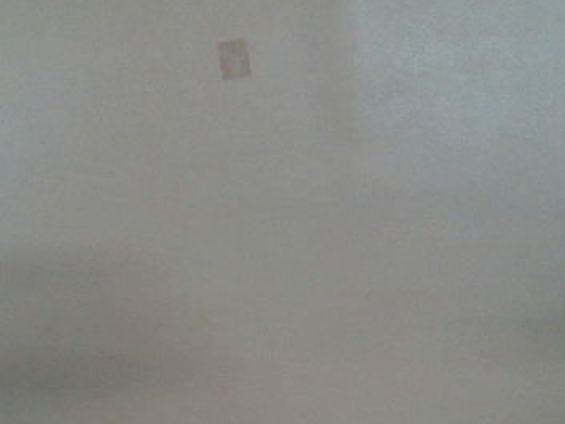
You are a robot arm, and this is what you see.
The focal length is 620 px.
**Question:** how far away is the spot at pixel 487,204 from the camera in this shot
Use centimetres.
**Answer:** 54 cm

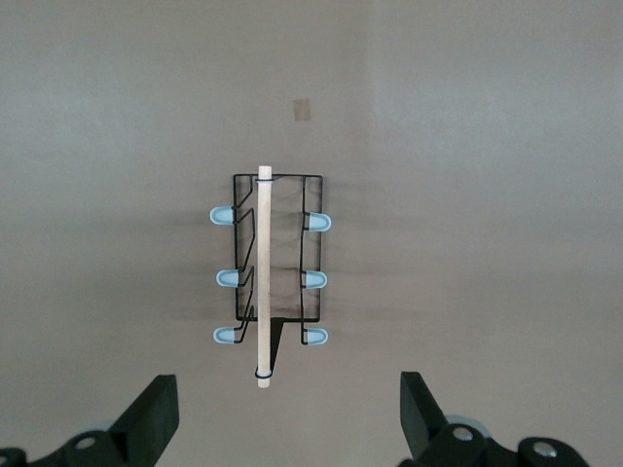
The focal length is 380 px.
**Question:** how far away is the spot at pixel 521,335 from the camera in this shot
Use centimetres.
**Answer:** 60 cm

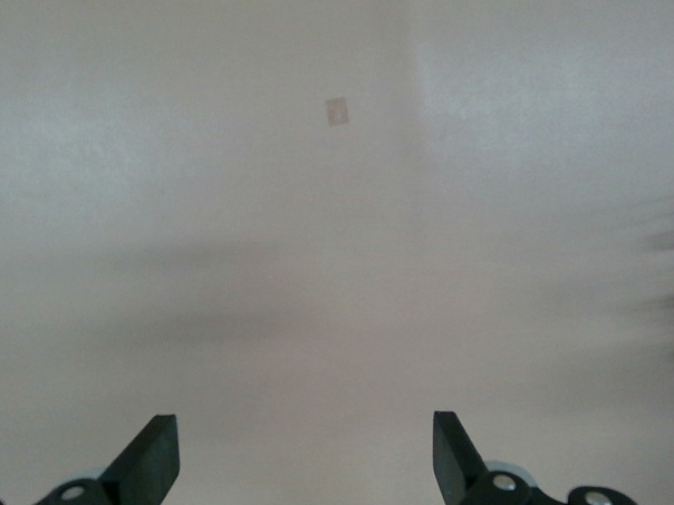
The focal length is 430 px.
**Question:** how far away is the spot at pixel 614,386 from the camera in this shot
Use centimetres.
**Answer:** 56 cm

